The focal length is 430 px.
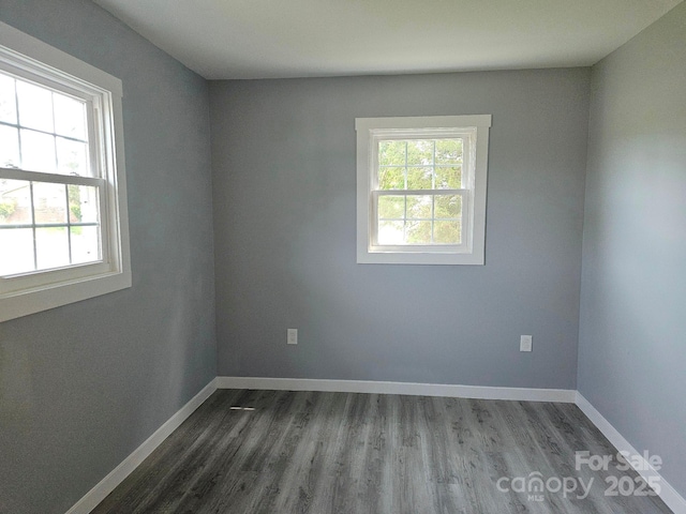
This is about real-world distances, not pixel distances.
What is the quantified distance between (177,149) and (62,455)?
1.90 m

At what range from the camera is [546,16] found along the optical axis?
2.22 metres

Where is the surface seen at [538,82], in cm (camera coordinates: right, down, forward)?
(142, -127, 310)

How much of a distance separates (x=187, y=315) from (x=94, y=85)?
1.60 m

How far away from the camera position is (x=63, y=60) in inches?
73.7

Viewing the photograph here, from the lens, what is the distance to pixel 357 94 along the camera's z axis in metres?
3.26

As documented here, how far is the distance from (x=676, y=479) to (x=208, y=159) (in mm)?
3532

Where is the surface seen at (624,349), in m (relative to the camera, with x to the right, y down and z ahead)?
(1.72, 0.57, 2.60)

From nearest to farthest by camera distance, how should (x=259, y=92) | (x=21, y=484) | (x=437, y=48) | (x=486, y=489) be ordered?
(x=21, y=484), (x=486, y=489), (x=437, y=48), (x=259, y=92)

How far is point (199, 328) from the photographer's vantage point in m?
3.28

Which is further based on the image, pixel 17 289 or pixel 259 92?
pixel 259 92

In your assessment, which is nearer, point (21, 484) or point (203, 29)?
point (21, 484)

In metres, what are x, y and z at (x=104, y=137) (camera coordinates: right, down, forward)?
(-1.24, -0.62, 2.21)

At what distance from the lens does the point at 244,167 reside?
11.2 ft

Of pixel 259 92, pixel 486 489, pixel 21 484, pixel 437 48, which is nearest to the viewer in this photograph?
pixel 21 484

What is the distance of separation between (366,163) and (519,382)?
2.09 meters

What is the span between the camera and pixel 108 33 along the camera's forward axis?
2184 millimetres

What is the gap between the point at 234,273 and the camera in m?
3.50

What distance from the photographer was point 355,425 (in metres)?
2.94

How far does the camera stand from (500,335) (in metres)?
3.33

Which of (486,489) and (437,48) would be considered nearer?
(486,489)

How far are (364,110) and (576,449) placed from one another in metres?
2.71

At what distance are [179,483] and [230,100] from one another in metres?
2.68
